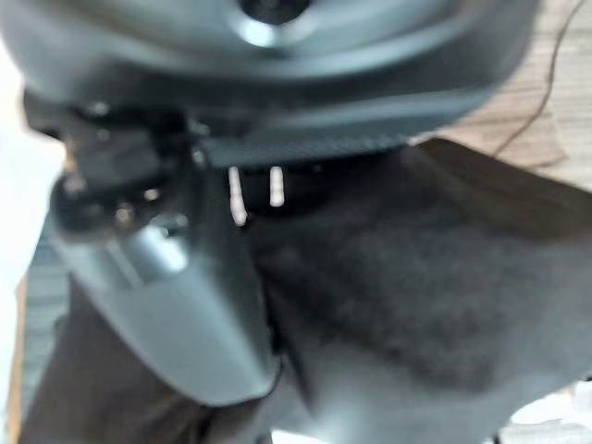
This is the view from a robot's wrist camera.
**Give me the depth of point column 174, row 268. Measure in cm.**
6.7 cm

**What's the spatial distance between point column 174, row 268 and point column 348, row 48 in cm?**
6.3 cm

**What's the depth to point column 268, row 66 in cm?**
6.1 cm

**Which has the larger distance to the camera, point column 509, row 244 or point column 434, row 99?**
Point column 509, row 244

**Give me the depth of point column 110, row 184. Measure in cm.**
6.4 cm

**I need the actual distance from point column 178, row 131 to point column 110, row 184, not the on-screen one. Measure in cm.**
2.0 cm

